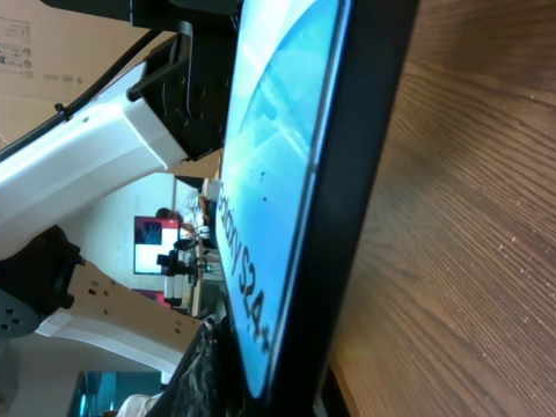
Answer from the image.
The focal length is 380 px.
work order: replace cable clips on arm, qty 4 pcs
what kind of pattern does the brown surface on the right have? streaky wood grain
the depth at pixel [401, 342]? 35.0 centimetres
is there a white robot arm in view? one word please yes
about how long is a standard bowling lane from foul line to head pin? it's about 60 feet, or roughly 18 metres.
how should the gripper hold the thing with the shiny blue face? gently by its edges, without pressing on the face
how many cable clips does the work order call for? 4 pcs
